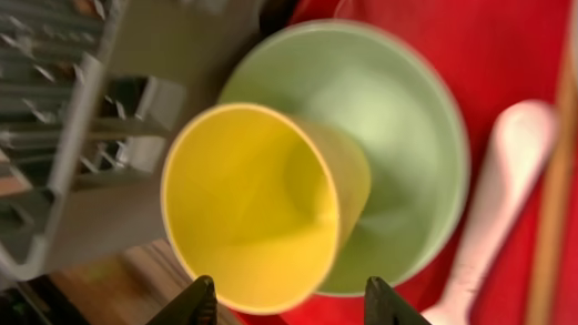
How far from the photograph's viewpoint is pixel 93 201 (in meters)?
0.178

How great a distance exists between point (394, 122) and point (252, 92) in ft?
0.243

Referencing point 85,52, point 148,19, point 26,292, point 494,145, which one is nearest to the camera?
point 148,19

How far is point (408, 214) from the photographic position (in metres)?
0.184

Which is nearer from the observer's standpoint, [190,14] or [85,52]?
[190,14]

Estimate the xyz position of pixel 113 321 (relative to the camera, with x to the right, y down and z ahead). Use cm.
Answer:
(-15.6, 14.2, 32.0)

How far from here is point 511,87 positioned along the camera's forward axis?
0.162m

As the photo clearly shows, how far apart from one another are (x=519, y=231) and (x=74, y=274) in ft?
1.182

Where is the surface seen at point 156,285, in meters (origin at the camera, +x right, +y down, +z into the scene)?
(-0.105, 0.098, 0.287)

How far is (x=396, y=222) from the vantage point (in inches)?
7.35

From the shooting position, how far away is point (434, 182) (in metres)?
0.177

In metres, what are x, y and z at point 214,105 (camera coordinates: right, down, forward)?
(-0.042, -0.032, 0.206)

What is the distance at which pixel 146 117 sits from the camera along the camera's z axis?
180 mm

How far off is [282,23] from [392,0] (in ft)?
0.199

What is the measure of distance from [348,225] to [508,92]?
0.329 feet

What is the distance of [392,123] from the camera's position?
0.186 metres

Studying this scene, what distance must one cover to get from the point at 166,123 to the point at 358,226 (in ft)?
0.380

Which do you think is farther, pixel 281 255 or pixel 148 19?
pixel 281 255

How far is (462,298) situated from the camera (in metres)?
0.173

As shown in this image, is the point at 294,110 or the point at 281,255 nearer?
the point at 281,255

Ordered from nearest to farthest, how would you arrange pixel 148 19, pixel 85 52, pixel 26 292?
pixel 148 19 → pixel 85 52 → pixel 26 292

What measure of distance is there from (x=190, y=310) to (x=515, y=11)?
0.176m

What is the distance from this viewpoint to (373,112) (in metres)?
0.189
